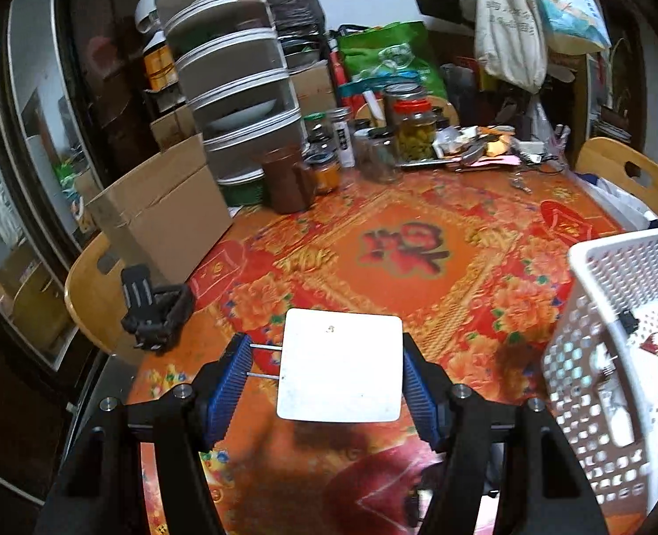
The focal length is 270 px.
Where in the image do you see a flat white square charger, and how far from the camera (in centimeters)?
[340,366], 9.9 centimeters

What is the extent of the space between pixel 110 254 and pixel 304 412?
0.639 metres

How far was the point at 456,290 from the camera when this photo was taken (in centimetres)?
28.9

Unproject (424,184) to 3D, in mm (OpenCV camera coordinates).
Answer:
(189, -162, 491)

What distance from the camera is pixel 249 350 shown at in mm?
108

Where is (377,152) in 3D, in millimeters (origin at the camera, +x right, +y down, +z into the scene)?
(95, -223, 489)

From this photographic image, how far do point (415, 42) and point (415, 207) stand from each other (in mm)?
838

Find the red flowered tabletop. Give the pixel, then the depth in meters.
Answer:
(400, 253), 0.357 meters

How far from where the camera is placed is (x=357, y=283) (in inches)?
13.13

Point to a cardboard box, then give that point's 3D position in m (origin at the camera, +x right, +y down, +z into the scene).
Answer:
[162, 213], at (-0.260, -0.084, 0.360)

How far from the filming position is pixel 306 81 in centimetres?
77.2

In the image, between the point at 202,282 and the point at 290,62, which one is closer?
the point at 202,282

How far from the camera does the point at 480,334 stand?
0.238m

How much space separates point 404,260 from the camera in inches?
13.58

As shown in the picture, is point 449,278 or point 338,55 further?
point 338,55

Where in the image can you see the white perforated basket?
(616, 271)

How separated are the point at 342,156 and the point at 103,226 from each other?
51.0 centimetres

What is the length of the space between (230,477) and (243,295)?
0.240 meters

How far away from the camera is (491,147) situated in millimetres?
485

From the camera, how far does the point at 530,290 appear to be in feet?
0.842

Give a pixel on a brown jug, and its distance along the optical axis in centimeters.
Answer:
[285, 178], 46.4 centimeters
